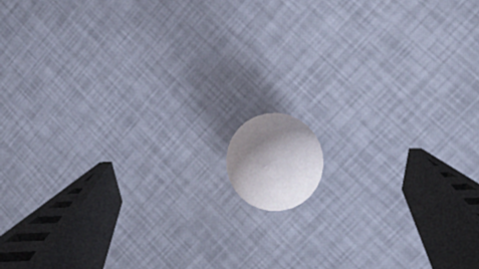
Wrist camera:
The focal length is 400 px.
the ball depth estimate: 15.8 centimetres
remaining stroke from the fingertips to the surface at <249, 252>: 3.7 centimetres
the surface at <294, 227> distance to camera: 19.9 centimetres
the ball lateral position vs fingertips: right by 0.6 centimetres
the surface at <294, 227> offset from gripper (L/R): right by 1.8 centimetres
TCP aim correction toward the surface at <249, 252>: left by 0.4 centimetres / down by 7.9 centimetres
